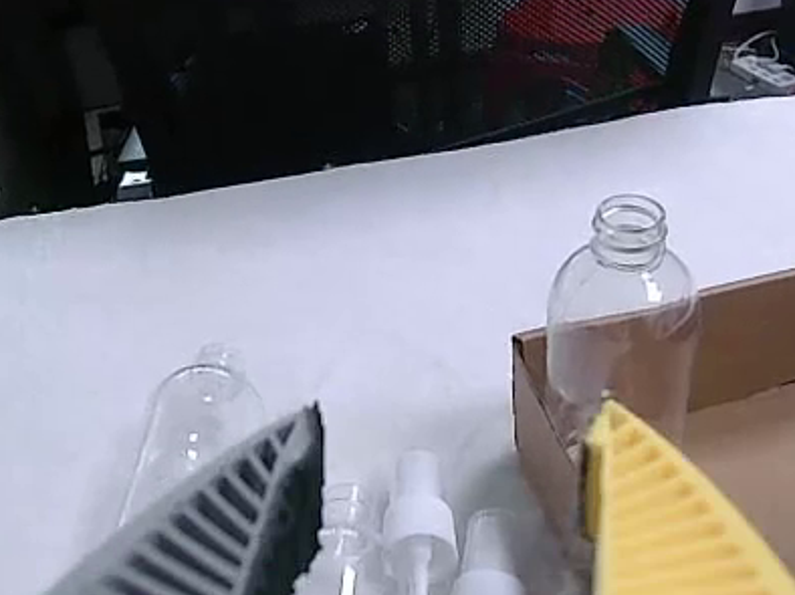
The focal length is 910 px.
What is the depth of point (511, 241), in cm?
42.7
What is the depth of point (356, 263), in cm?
42.3
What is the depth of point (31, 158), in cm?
160.6
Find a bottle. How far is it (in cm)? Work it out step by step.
Pixel: (622, 301)
Edge pixels: (547, 321), (699, 321)
Size in pixels = 699 - 547 = 152 px
Real size ~ 4.1 cm
Distance = focal length * real size / size in pixels = 910 * 4.1 / 152 = 24.5 cm
